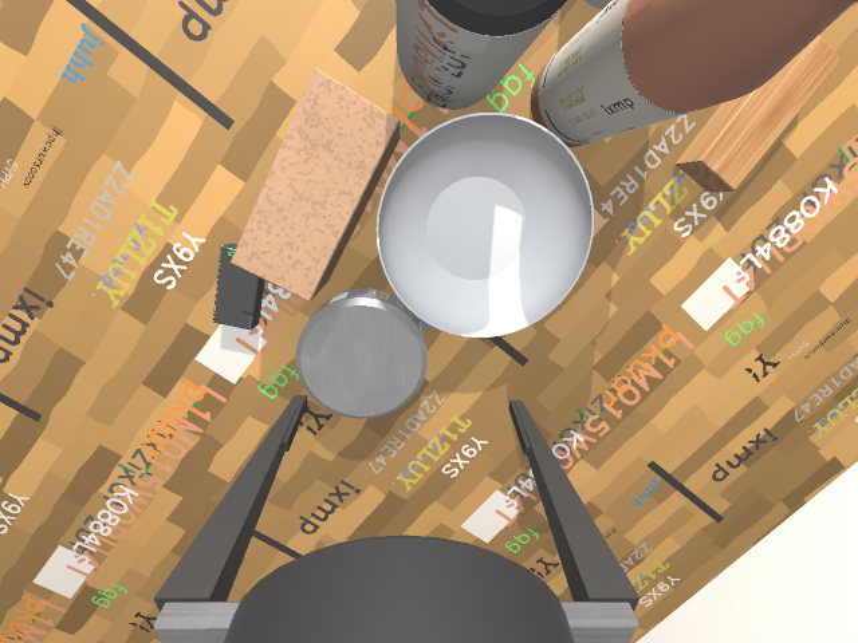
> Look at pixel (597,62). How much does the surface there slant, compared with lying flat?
90°.
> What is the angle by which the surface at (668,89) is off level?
89°.
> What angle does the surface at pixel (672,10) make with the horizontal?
68°.
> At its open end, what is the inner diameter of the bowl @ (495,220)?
0.128 m.
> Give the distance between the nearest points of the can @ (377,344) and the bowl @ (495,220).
0.004 m.
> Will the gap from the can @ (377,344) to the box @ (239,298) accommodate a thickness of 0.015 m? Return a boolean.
True
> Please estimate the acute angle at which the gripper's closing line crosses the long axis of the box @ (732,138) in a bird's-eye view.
59°.
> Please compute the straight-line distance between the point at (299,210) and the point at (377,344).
0.093 m.
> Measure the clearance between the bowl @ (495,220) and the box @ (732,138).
0.075 m.
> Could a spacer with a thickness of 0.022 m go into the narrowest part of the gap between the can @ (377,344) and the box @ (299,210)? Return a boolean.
False
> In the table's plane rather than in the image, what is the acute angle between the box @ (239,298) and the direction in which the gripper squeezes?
78°.
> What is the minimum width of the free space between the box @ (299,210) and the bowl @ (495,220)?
0.006 m.
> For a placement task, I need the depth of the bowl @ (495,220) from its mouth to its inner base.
0.032 m.
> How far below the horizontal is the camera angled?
72°.
